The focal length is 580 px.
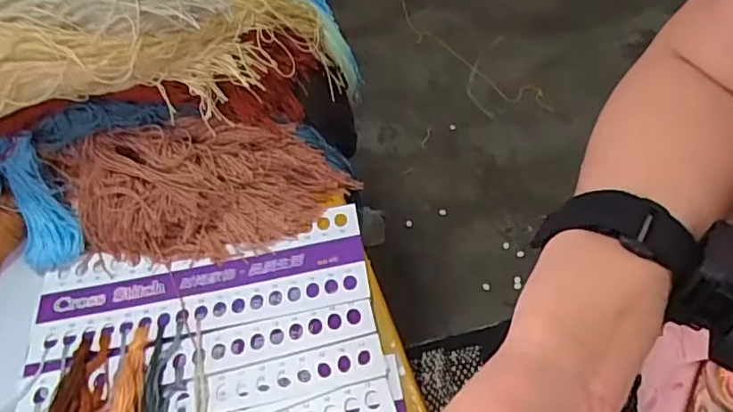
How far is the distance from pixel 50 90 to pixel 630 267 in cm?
35.0

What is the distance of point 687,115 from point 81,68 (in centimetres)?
34.4

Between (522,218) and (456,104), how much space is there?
297 mm

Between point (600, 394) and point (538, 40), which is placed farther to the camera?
point (538, 40)

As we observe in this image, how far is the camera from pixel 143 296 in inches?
16.42

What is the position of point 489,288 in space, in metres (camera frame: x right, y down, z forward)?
(0.217, 0.146, 1.024)

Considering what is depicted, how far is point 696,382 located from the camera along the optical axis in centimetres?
31.7

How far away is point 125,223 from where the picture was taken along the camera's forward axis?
41.9cm

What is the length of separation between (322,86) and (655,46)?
24.7cm

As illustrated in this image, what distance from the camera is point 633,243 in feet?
0.774

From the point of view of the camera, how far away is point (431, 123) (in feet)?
3.969

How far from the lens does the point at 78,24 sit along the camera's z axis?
359 mm

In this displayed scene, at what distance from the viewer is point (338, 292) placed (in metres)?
0.402

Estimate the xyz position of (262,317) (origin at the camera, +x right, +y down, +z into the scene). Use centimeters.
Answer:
(-7.1, 7.7, 39.7)

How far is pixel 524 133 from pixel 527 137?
0.038ft

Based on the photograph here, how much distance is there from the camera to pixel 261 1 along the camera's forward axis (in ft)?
1.378

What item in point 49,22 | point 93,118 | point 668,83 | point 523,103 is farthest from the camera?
point 523,103

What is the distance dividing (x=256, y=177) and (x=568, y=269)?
0.264 m

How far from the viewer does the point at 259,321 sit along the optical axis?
396 millimetres

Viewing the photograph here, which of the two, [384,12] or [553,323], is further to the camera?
[384,12]

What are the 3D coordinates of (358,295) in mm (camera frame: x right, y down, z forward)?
(-6, 62, 398)

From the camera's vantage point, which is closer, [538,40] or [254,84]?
[254,84]

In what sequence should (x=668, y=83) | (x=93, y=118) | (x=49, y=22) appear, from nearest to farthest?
(x=668, y=83)
(x=49, y=22)
(x=93, y=118)
